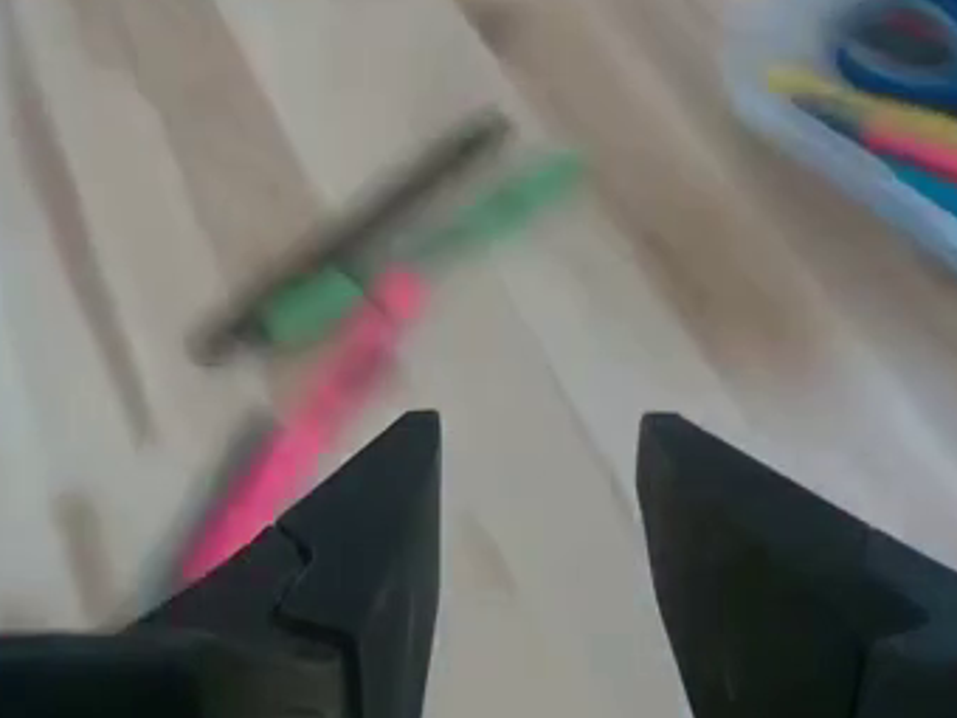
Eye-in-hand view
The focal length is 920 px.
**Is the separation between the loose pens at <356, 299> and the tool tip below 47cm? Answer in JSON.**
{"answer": true}

